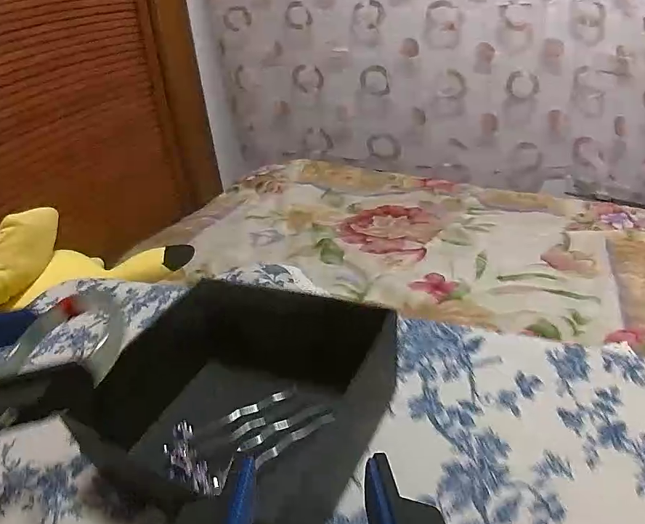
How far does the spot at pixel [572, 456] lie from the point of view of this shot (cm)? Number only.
19.1

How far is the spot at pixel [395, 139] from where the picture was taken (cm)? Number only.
203.4

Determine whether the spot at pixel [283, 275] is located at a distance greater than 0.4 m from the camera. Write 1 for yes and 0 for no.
1

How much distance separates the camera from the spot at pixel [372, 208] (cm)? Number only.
123.9

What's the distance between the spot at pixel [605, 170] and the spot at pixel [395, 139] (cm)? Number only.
97.4

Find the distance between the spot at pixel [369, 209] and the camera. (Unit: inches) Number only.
48.5

